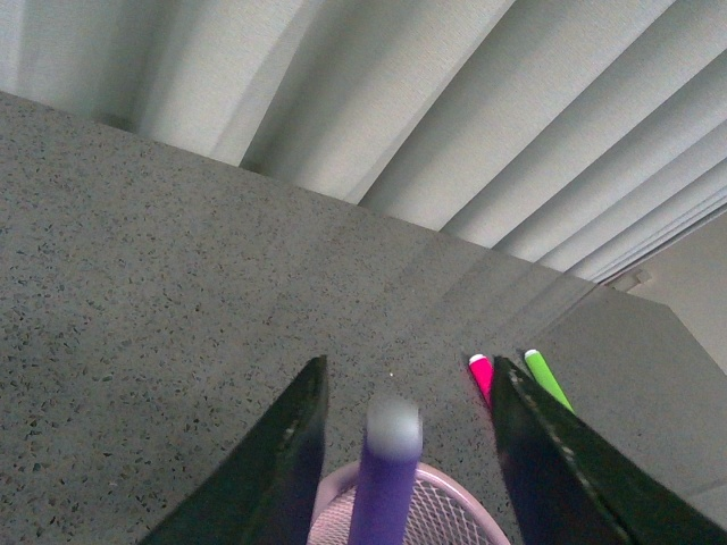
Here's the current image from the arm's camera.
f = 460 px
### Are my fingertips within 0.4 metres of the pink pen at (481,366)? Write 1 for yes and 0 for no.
1

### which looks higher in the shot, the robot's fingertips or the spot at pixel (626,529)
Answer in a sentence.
In the shot, the robot's fingertips appear higher than the spot at pixel (626,529).

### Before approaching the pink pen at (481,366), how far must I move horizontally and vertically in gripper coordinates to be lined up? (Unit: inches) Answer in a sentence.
The sideways and vertical offset from the gripper's axis to the pink pen at (481,366) is 3.6 inches right and 7.4 inches down.

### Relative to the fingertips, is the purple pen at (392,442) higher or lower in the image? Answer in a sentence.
In the image, the purple pen at (392,442) appears lower than the fingertips.

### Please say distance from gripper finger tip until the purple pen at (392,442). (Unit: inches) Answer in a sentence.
From the end effector fingertips to the purple pen at (392,442) it is 0.7 inches.

